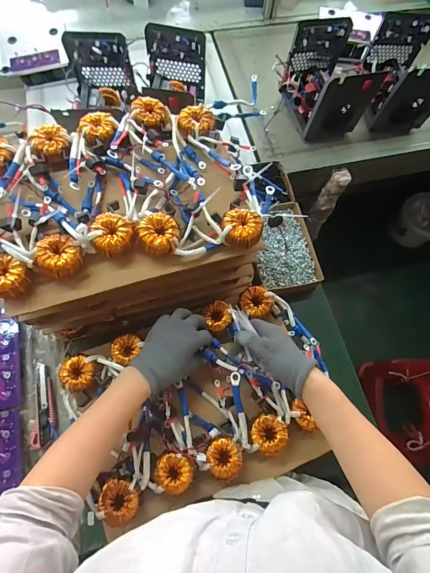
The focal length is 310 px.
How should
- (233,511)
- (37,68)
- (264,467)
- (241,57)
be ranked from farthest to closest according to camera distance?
(241,57), (37,68), (264,467), (233,511)

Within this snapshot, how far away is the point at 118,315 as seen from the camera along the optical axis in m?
0.586

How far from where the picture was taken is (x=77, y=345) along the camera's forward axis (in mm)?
659

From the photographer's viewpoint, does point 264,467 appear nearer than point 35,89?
Yes

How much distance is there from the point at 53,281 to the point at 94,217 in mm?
113

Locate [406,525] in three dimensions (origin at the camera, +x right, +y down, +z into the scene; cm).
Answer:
(19.5, 24.3, 31.9)

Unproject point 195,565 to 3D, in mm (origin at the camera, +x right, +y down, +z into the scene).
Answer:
(-16, 235, 264)

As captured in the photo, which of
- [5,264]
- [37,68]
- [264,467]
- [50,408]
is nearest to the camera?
[5,264]

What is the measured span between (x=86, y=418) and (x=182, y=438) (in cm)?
15.2

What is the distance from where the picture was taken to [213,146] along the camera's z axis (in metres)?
0.550

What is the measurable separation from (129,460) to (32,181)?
462mm

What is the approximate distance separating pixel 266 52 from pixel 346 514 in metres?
1.222

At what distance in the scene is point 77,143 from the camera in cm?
50.5

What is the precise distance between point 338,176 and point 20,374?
890 millimetres

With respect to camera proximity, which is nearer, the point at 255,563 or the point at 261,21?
the point at 255,563

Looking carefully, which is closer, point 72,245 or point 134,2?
point 72,245

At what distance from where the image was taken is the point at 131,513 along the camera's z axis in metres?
0.450

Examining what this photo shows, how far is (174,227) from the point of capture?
46.6cm

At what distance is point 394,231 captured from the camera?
5.126 feet

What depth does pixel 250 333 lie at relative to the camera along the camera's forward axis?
45.9 centimetres

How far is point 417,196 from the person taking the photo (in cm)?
143.0

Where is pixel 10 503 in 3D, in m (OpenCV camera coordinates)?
(-0.215, 0.228, 0.330)

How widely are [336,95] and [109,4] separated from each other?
85.6 centimetres
